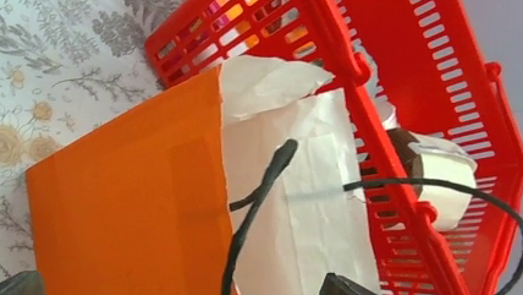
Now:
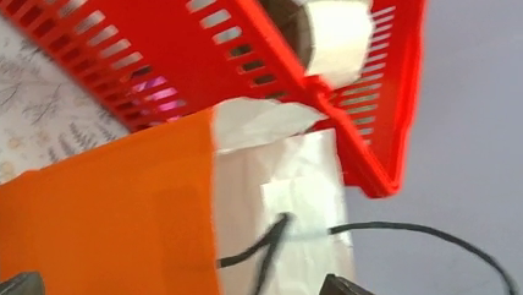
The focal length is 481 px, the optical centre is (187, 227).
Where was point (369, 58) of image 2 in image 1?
[468, 213]
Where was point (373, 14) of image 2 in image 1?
[477, 179]
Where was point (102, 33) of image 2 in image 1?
hidden
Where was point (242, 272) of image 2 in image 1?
out of view
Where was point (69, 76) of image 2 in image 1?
hidden
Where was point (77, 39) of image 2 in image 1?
hidden
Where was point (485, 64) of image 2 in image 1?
out of view
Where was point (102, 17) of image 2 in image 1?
hidden
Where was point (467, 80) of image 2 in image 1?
out of view
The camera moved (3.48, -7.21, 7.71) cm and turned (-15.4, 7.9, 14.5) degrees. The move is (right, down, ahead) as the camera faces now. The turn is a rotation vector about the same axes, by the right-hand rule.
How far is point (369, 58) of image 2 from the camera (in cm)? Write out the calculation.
Match in image 1: (468, 213)
Lens distortion: small
Without the rotation = (468, 213) rotated by (15.4, -7.9, -14.5) degrees = (371, 23)
Disparity in y = 23 - 58 = -35 px
Pixels from centre = 23 - 227 = -204 px
Depth = (focal length * move down - pixels from centre * move ahead) / disparity = (481 * (-7.21) - (-204) * 7.71) / (-35) = (-3468.01 - (-1572.84)) / (-35) = -1895.17 / (-35) = 54.1 cm
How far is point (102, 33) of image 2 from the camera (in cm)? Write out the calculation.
Match in image 1: hidden, so can't triangulate
Depth by eye ≈ 39.9 cm
